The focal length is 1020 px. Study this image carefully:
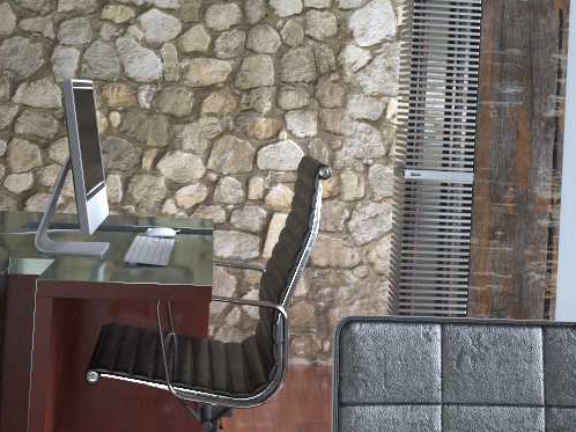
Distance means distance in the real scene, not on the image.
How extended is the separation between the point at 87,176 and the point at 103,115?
178 centimetres

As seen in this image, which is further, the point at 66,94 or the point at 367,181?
the point at 367,181

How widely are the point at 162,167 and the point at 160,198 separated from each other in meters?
0.14

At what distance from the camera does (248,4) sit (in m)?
4.54

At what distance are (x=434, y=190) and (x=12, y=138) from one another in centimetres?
320

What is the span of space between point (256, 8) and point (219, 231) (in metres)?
1.01

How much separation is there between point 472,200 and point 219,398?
1279mm

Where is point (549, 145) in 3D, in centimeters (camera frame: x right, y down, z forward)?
(43, -12, 169)

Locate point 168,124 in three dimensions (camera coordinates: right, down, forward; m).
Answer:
(-0.53, -0.41, 4.58)

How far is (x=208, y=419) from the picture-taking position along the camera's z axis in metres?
2.84

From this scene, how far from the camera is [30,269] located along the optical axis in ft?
9.23

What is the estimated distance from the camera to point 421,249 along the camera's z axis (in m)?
1.69

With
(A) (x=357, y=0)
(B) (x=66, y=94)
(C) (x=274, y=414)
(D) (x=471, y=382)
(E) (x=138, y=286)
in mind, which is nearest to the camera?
(D) (x=471, y=382)

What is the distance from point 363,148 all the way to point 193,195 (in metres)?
0.79

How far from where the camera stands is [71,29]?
4498mm

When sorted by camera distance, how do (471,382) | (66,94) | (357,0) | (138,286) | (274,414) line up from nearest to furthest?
(471,382) < (138,286) < (66,94) < (274,414) < (357,0)

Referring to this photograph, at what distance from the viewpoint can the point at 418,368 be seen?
139 centimetres

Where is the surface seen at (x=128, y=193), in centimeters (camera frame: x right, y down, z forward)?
(-71, -10, 461)

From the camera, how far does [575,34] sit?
1675mm

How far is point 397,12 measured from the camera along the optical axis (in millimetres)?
4592

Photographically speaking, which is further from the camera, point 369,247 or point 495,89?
point 369,247

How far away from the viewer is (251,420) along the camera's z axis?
3.93 m

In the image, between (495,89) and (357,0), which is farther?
(357,0)
